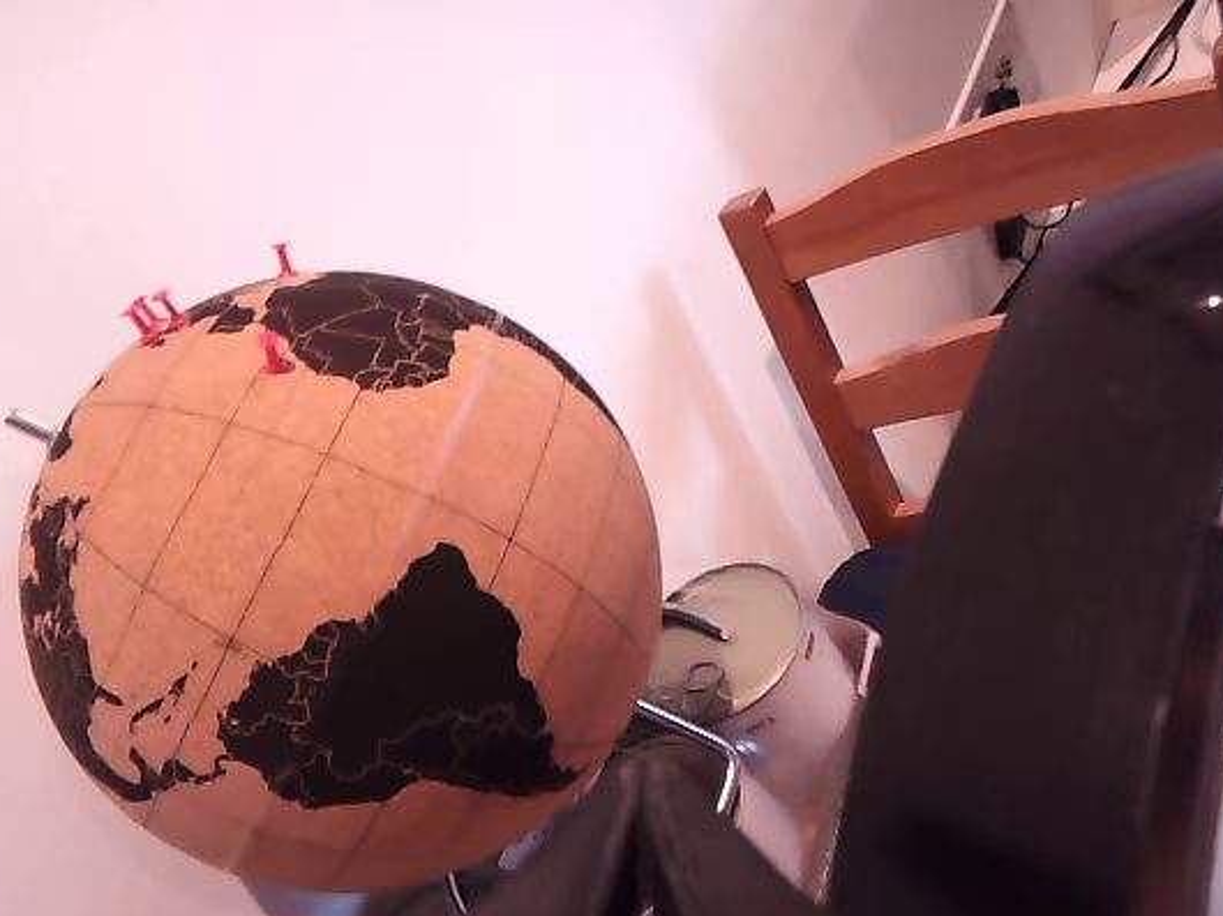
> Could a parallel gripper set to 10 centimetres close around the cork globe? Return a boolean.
False
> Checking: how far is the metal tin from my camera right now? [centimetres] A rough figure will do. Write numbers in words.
Fifty-two centimetres.
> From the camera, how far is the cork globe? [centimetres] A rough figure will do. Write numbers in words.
Thirty-one centimetres.
